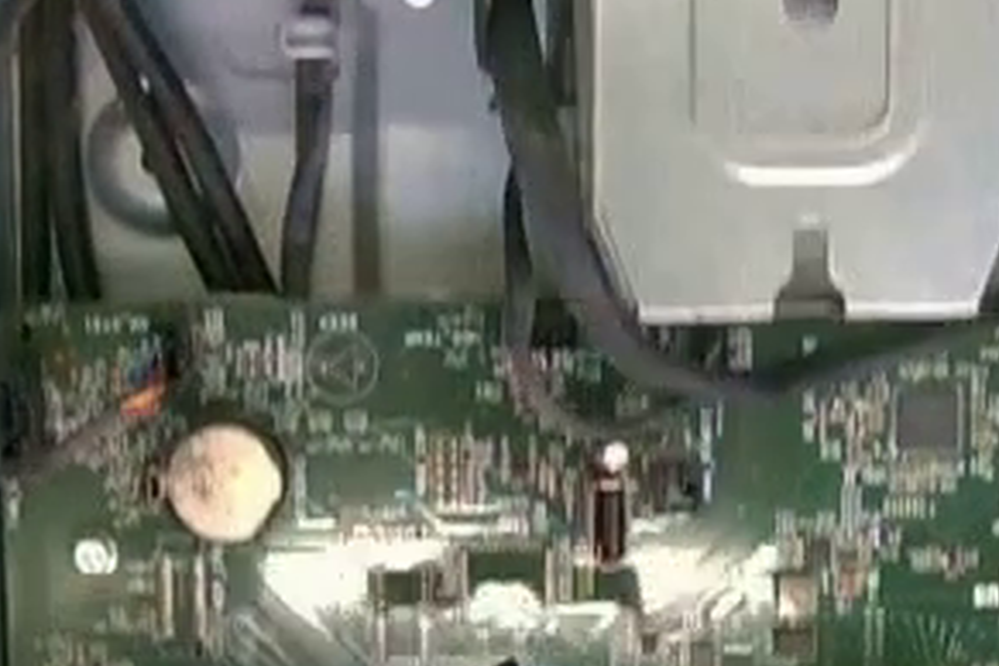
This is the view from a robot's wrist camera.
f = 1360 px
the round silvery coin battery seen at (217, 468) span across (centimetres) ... 2
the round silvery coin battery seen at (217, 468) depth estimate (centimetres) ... 23
